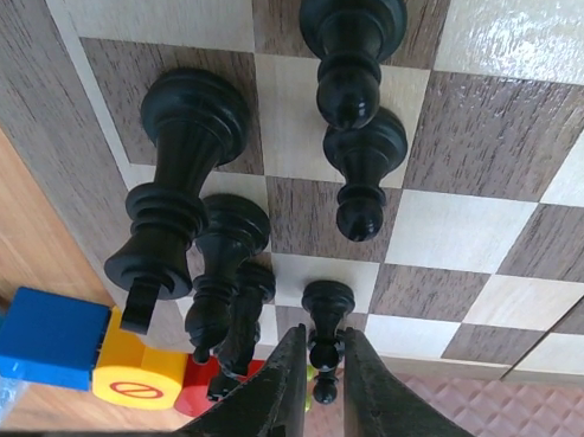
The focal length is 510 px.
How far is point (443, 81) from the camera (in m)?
0.087
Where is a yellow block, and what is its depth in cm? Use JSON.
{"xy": [138, 378], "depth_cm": 21.9}
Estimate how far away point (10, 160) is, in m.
0.150
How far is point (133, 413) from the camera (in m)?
0.400
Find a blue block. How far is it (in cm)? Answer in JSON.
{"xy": [46, 346], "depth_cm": 21.5}
